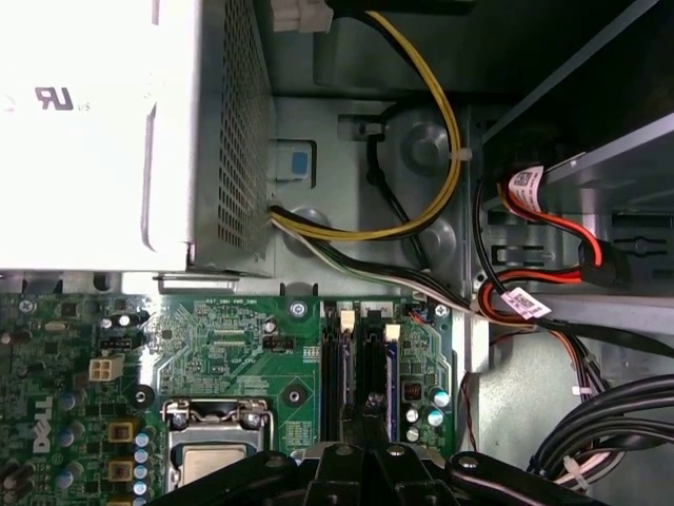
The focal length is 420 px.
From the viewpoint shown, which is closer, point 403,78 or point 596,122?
point 596,122

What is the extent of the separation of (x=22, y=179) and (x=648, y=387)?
199mm

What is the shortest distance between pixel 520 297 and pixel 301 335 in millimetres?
109

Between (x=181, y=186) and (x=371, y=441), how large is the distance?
0.291 feet

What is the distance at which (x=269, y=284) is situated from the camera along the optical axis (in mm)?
220

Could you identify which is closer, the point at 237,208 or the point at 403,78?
the point at 237,208

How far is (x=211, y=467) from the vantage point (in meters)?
0.199

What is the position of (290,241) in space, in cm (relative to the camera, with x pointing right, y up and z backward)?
(-2.5, 0.8, -22.3)

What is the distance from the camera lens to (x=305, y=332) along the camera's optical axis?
212 mm

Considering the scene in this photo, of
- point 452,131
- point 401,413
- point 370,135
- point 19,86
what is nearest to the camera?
point 19,86

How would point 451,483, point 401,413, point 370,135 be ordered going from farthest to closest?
point 370,135, point 401,413, point 451,483

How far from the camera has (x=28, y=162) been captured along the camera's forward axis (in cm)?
6.9

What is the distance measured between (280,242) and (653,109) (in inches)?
6.43

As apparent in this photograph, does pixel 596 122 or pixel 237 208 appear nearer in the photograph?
pixel 237 208

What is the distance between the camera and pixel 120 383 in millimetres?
204

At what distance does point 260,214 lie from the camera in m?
0.166

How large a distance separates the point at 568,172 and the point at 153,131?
0.140 metres

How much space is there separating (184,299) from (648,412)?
0.208 m

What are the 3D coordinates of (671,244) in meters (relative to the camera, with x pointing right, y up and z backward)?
(0.186, 0.008, -0.229)

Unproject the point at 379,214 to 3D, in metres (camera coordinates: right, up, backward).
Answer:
(0.023, 0.024, -0.227)

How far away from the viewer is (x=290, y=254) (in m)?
0.222

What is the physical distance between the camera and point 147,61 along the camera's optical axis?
7.1 cm

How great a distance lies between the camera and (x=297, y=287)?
0.724ft
